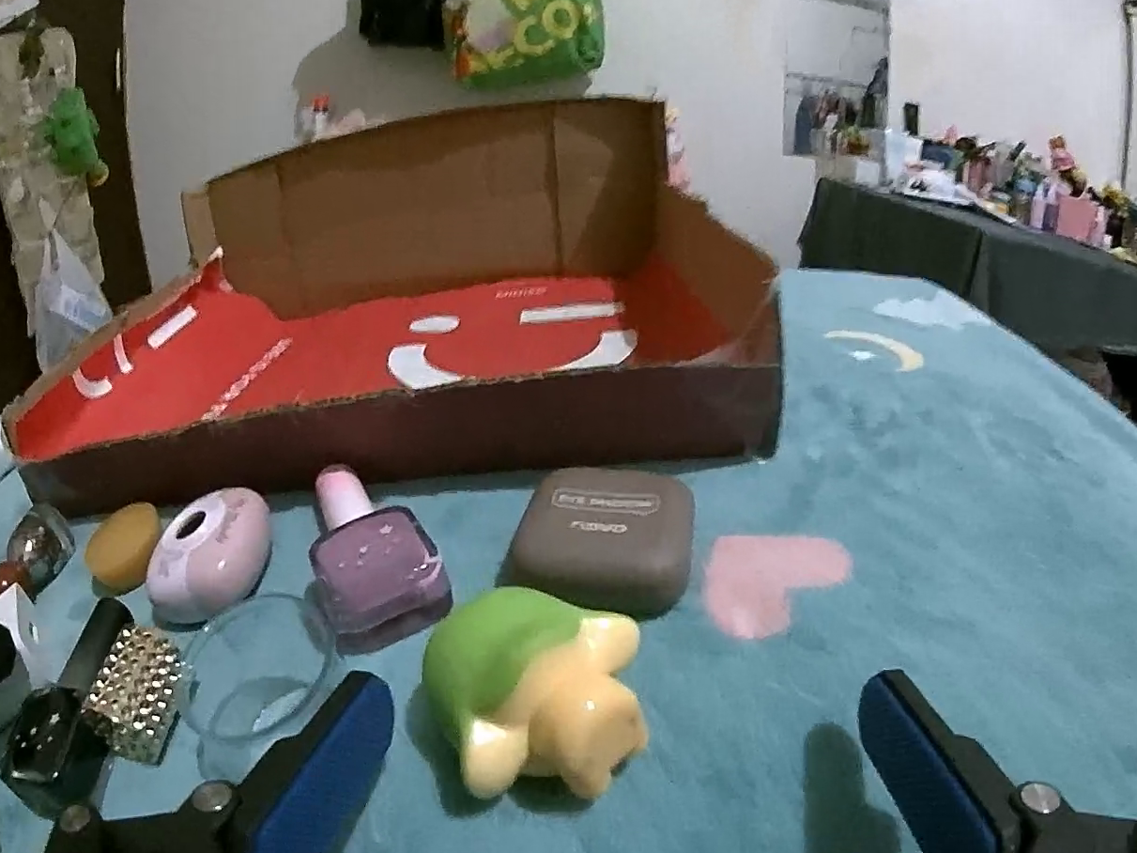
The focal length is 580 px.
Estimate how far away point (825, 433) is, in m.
0.22
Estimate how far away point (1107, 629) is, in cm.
13.2
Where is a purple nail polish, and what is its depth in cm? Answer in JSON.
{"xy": [375, 570], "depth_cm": 14.0}
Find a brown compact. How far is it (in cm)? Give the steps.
Pixel: (605, 551)
Opposite edges: (523, 515), (692, 557)
Size in pixels = √((692 − 523)² + (557 − 515)²) = 174 px
True size ≈ 4.8 cm
Depth = focal length × true size ÷ size in pixels = 580 × 4.8 ÷ 174 = 16.0 cm
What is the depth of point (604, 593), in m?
0.15
